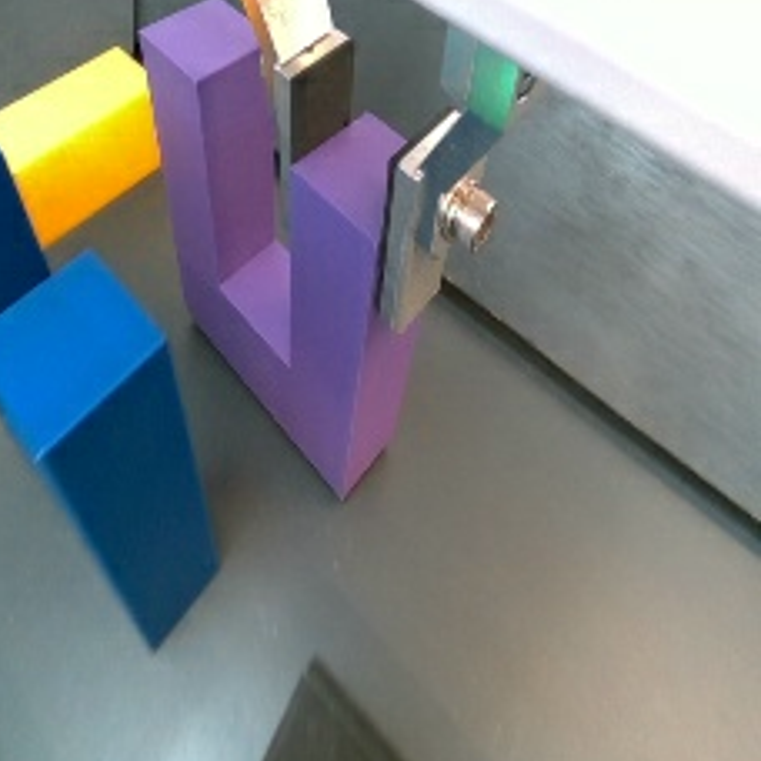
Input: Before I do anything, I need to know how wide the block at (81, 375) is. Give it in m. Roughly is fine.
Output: About 0.03 m.
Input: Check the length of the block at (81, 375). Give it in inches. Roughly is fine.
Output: About 4 in.
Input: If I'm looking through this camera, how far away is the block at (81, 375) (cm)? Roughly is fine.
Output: About 10 cm.
